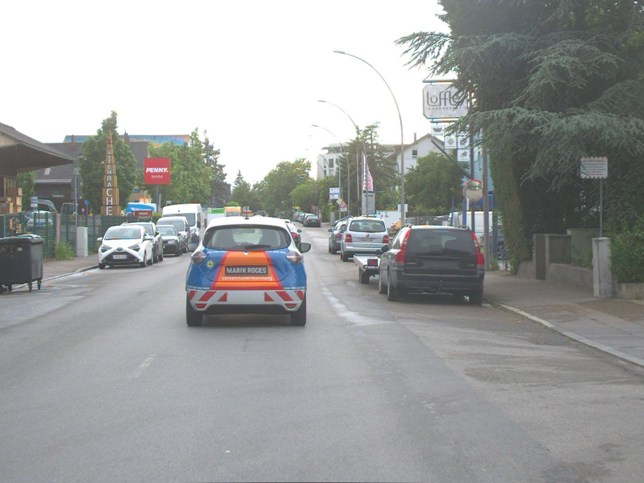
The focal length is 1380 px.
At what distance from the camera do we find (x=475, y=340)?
18.5 meters

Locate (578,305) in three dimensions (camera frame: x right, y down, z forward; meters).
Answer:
(4.52, 1.12, 24.41)

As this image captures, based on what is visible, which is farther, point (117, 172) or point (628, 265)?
point (117, 172)

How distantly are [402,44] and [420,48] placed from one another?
0.53m

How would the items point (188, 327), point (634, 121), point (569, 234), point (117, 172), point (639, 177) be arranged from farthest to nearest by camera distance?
point (117, 172) > point (569, 234) > point (639, 177) > point (634, 121) > point (188, 327)

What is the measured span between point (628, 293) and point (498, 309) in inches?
92.3

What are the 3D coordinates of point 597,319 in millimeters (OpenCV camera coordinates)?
(4294, 1204, 21539)

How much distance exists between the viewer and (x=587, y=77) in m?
26.0

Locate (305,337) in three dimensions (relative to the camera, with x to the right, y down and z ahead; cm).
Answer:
(-22, 127, 1834)

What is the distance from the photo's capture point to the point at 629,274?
2435cm

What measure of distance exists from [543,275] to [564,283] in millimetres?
3113

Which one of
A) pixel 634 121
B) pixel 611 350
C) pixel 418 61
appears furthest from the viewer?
pixel 418 61

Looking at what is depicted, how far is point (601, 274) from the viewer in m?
27.0

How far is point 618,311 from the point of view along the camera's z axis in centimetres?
2274

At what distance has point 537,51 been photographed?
28.4 m

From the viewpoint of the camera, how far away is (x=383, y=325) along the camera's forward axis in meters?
20.5

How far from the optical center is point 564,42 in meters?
28.5

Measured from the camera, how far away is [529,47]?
28.3 m

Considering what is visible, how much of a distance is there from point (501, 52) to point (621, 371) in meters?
14.1

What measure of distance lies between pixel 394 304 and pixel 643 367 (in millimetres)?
10326

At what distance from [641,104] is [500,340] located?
9719mm

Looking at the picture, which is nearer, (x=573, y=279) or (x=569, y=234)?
(x=573, y=279)

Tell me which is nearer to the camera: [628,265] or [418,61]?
[628,265]
